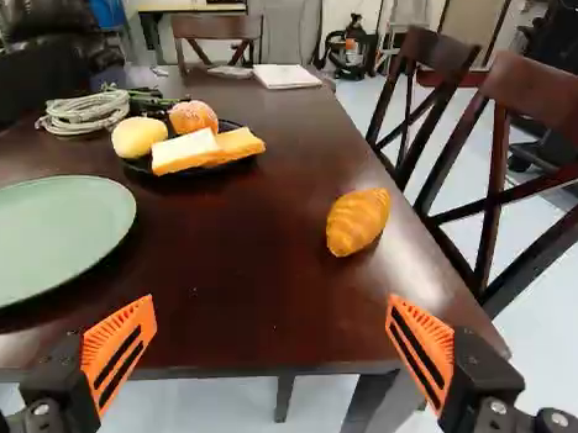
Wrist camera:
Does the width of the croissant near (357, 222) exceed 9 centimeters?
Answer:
Nope.
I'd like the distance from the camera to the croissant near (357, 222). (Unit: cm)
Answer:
Estimated at 33.6 centimeters.
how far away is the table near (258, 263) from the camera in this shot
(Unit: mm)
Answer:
Maybe 334 millimeters.
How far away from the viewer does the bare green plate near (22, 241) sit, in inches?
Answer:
Roughly 13.7 inches from the viewpoint.
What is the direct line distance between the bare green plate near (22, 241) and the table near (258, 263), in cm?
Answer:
Close to 28.6 centimeters.
